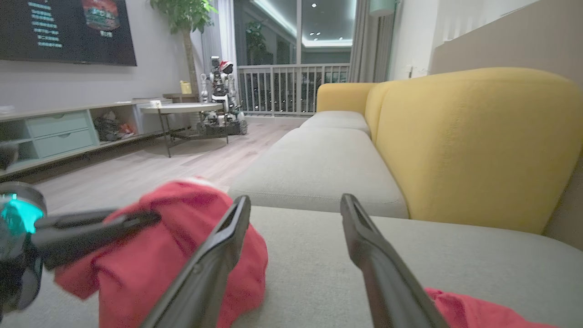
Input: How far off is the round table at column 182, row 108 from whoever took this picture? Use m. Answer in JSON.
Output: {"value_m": 2.16}
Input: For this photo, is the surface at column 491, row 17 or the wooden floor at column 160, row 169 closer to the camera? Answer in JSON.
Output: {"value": "surface at column 491, row 17"}
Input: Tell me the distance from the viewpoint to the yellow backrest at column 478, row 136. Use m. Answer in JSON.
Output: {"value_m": 0.49}
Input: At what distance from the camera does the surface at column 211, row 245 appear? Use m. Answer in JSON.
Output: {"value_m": 0.08}
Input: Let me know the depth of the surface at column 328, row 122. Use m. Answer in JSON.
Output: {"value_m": 1.89}
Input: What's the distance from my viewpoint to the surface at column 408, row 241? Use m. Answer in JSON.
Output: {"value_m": 0.38}
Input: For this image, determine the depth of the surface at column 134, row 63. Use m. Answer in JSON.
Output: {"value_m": 2.55}
